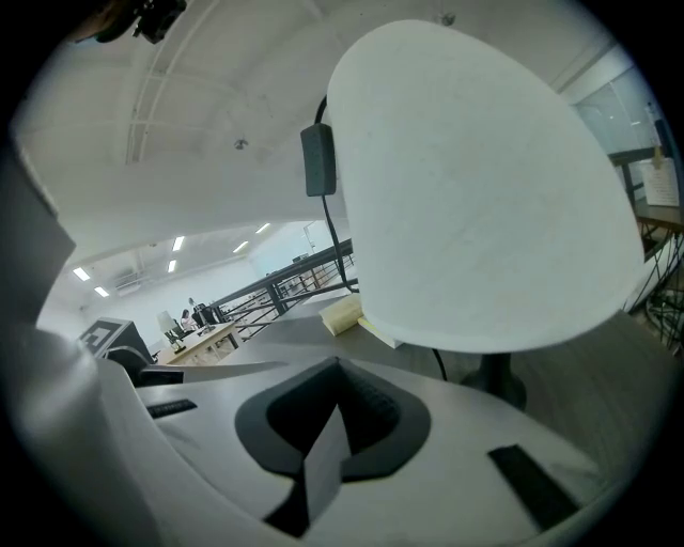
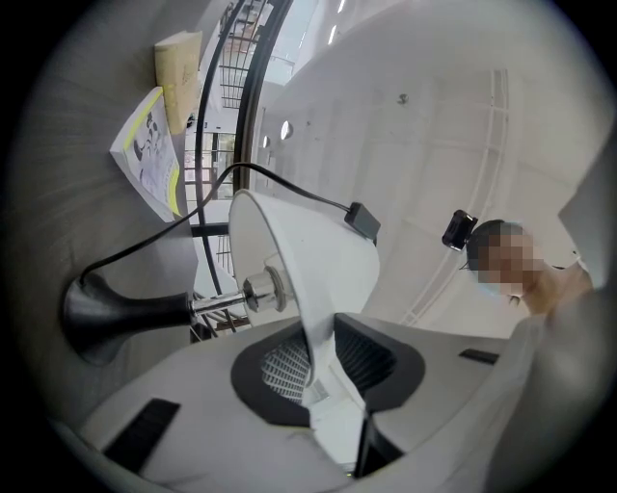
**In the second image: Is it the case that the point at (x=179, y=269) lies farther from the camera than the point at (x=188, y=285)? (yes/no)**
No.

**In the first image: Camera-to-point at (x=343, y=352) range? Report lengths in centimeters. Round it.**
39 centimetres.

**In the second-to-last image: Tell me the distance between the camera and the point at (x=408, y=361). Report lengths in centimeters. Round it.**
28 centimetres.

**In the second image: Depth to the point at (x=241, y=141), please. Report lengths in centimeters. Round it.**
54 centimetres.

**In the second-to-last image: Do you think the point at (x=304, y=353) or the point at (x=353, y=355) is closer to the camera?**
The point at (x=353, y=355).

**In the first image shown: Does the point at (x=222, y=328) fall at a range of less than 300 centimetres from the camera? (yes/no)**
Yes.

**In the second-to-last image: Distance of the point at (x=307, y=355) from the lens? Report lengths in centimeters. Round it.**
44 centimetres.

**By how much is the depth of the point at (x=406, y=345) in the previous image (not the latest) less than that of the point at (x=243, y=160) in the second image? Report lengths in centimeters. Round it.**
25 centimetres.

